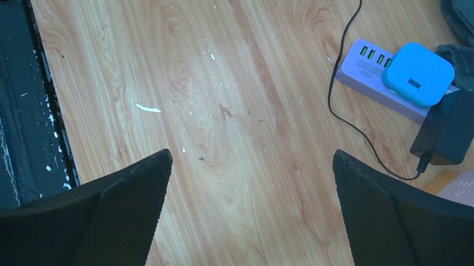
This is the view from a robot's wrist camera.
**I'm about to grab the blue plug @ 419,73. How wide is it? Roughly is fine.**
66 millimetres.

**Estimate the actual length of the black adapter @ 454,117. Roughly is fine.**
81 millimetres.

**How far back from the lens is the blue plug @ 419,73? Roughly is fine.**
292 millimetres.

